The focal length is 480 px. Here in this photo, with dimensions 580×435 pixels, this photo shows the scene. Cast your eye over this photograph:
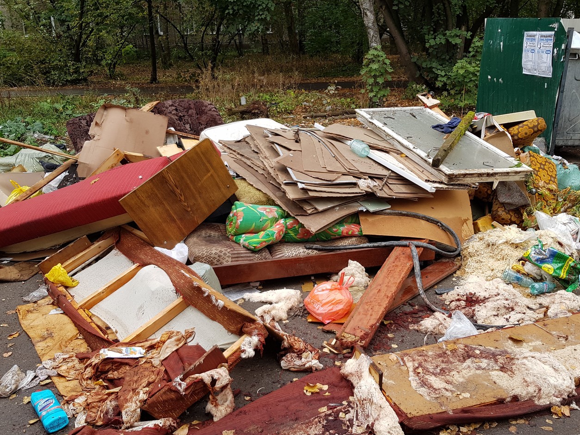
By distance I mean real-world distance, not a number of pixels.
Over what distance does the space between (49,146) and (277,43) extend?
1688 cm

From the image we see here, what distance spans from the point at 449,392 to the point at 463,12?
506 inches

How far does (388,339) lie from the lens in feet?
11.8

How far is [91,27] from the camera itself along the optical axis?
16.0 meters

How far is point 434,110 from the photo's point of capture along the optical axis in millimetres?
6643

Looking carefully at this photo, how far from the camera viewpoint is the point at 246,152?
18.4ft

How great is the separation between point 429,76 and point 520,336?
9.72 metres

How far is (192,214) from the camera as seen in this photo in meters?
4.57

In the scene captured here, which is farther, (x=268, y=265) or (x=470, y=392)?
(x=268, y=265)

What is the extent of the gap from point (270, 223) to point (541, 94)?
5165 millimetres

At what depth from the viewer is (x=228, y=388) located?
286 centimetres

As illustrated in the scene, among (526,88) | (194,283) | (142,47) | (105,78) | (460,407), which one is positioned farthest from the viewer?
(142,47)

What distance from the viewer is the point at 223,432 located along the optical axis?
2.71 m

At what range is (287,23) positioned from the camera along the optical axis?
20.3 m

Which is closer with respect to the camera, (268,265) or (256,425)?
(256,425)

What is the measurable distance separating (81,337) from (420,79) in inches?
419

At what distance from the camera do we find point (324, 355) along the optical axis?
346 centimetres

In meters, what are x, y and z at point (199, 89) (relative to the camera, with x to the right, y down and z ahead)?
(-2.28, -3.22, 12.18)

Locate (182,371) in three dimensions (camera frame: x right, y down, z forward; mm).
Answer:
(-636, 909, 2895)

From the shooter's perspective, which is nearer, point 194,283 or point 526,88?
point 194,283

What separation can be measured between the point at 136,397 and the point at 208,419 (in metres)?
0.44

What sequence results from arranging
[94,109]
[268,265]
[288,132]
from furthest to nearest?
[94,109] > [288,132] > [268,265]

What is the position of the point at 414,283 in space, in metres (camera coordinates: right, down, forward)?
(1.09, 0.58, 4.20)
